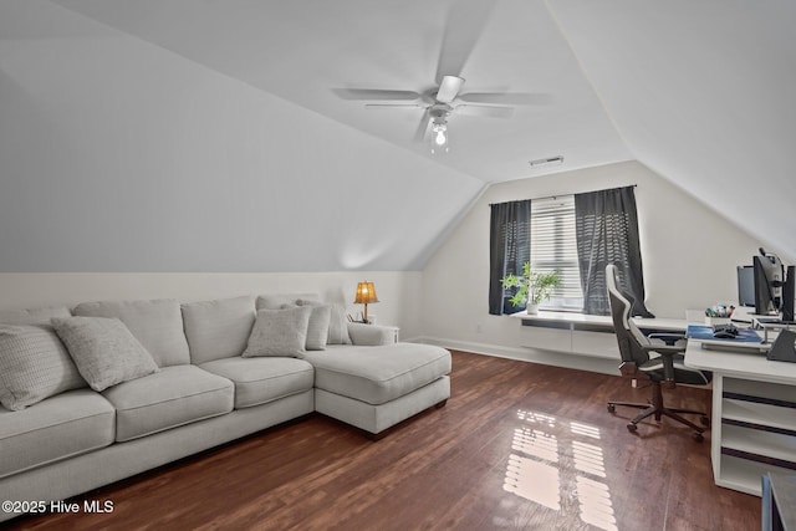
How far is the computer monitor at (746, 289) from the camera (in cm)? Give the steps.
Endpoints: (745, 265), (746, 306)
Physical span ~ 34.8 cm
Span in pixels = sqrt((746 - 745)**2 + (306 - 265)**2) = 41 px
Focal length ~ 380 px
Distance = focal length * physical span / span in pixels = 380 * 34.8 / 41 = 322.5 cm
